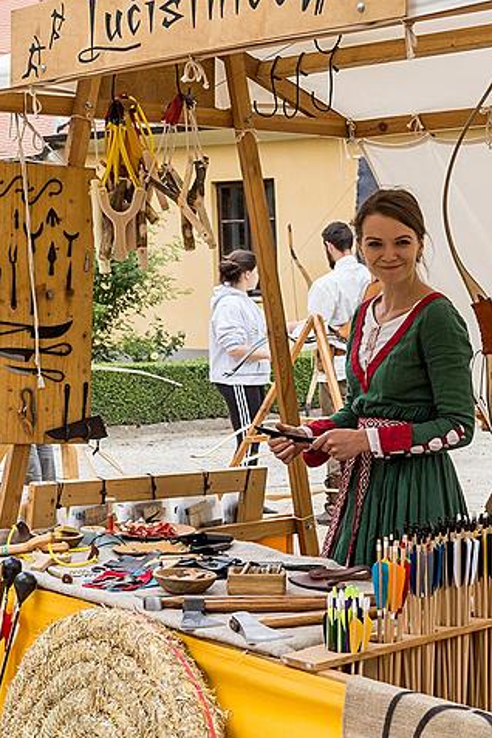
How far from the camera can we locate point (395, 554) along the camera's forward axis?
2604 mm

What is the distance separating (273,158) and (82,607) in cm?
1411

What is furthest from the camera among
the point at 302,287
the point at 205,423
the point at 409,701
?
the point at 302,287

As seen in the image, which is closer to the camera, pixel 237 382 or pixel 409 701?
pixel 409 701

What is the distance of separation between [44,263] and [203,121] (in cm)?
72

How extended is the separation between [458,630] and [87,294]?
1678mm

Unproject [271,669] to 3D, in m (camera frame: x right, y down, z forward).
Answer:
(0.05, 0.53, 2.59)

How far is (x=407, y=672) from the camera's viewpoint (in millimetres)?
2675

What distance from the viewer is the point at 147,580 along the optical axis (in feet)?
10.4

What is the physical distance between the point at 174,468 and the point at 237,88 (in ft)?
22.5

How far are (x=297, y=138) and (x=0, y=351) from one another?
1282 centimetres

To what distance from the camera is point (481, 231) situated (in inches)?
214

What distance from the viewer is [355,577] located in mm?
3122

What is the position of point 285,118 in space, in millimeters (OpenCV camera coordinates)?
(125, -793, 4583)

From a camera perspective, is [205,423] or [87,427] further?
[205,423]

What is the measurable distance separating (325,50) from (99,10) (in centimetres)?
112

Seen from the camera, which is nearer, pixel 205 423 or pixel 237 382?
pixel 237 382

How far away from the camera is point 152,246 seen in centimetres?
1626

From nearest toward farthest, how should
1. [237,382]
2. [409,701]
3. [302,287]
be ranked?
1. [409,701]
2. [237,382]
3. [302,287]

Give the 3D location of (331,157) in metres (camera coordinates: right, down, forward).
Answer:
(0.97, -2.40, 16.41)

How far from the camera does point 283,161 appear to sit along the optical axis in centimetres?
1684

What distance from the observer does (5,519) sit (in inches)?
154

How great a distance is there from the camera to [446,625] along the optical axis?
8.91 feet
